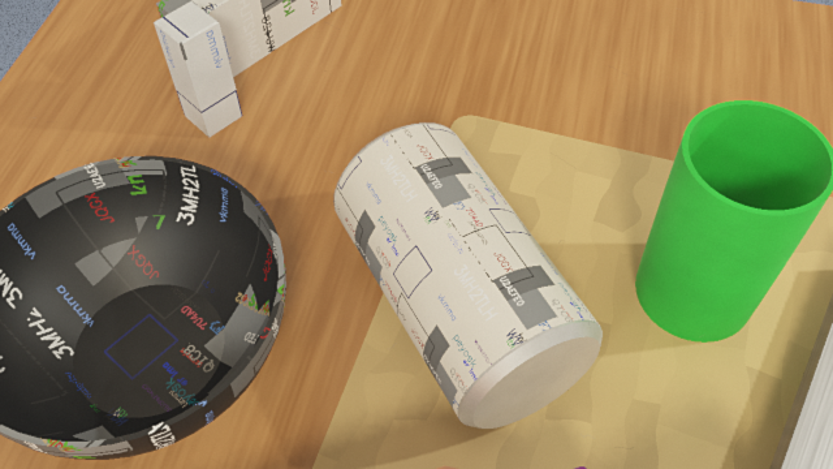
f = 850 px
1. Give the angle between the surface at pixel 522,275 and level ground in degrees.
About 15 deg
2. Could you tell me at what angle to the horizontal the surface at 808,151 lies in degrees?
About 90 deg
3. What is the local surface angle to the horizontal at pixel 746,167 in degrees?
About 89 deg
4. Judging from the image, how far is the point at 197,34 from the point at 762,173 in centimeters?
About 26.3 centimetres
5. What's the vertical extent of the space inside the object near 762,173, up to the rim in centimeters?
About 9.4 centimetres
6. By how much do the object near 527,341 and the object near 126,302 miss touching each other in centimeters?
About 3.3 centimetres
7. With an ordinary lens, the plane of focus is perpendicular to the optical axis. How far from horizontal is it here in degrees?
About 36 deg
